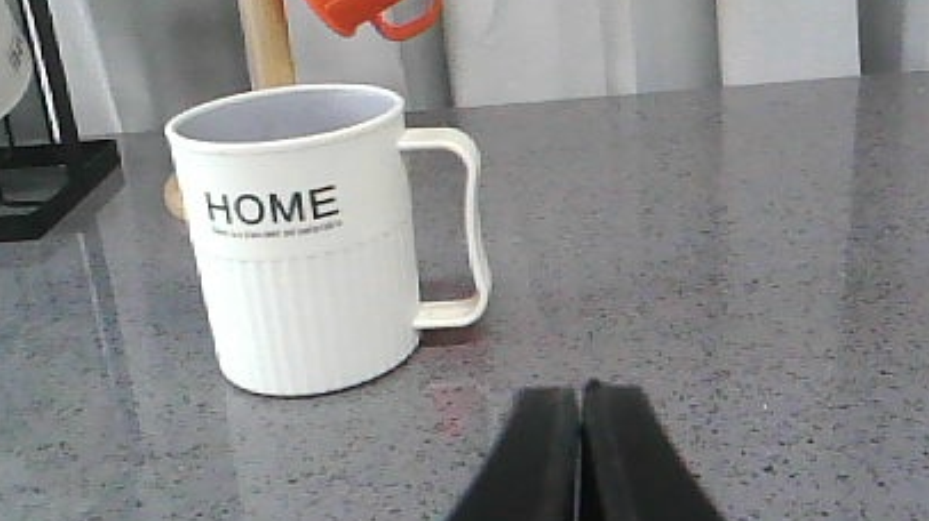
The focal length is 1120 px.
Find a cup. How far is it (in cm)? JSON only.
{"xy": [294, 179], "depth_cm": 37.3}
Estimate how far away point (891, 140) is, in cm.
63.0
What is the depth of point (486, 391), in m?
0.400
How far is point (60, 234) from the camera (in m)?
0.573
